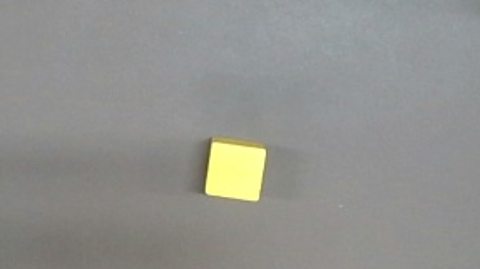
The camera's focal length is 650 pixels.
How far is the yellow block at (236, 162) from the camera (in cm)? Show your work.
Actual size: about 5.3 cm
Edges: (231, 199), (239, 141)
Size in the image = sqrt((239 - 231)^2 + (199 - 141)^2) = 59 px
Distance = focal length * actual size / size in the image = 650 * 5.3 / 59 = 58.4 cm
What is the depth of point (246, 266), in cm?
64.8
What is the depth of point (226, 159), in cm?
58.9
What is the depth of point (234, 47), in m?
0.618
